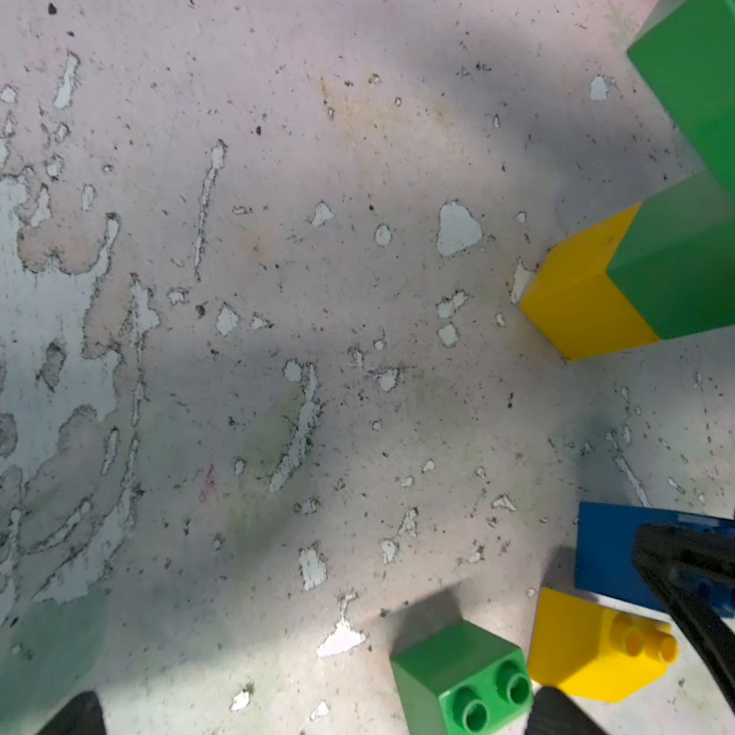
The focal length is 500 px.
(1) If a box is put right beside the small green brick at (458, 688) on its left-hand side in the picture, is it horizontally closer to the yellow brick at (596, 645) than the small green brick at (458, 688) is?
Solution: no
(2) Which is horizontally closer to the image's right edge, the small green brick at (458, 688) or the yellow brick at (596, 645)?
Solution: the yellow brick
